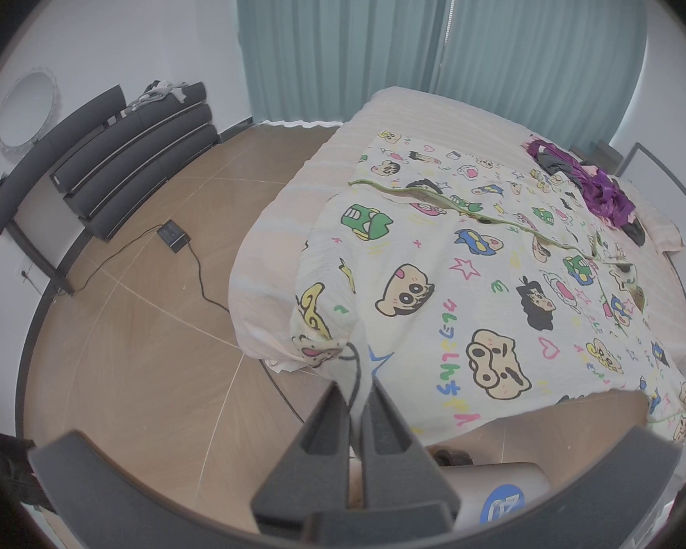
the depth at the spot at x=253, y=260? Use a full sentence.
=> In camera coordinates, the spot at x=253, y=260 has a depth of 20.1 cm.
More than 38 cm between the camera and the spot at x=283, y=279?
=> no
Work out how far the spot at x=315, y=95 is from the camera's viewpoint. Use a full sentence.
=> The picture puts the spot at x=315, y=95 at a depth of 135.3 cm.
How far away does the spot at x=492, y=279 sit from the point where this was shot? Use a full sentence.
=> Along the camera's viewing axis, the spot at x=492, y=279 is 13.1 cm out.
Can you tell me which is farther away, the spot at x=296, y=241 or the spot at x=259, y=152? Use a full sentence.
=> Measured from the camera, the farther of the spot at x=296, y=241 and the spot at x=259, y=152 is the spot at x=259, y=152.
How long would a straight line from the spot at x=296, y=241 to the spot at x=253, y=260 be? Use a full sentence.
=> The actual distance between the spot at x=296, y=241 and the spot at x=253, y=260 is close to 5.0 cm.
What distance is the spot at x=456, y=310 from the camera at? Use a full sentence.
=> In this image, the depth of the spot at x=456, y=310 is roughly 11.1 cm.
Length of the straight line joining the spot at x=492, y=279 and the spot at x=456, y=310? Use a full sentence.
=> Taking depth into account, the spot at x=492, y=279 and the spot at x=456, y=310 are 5.2 cm apart.
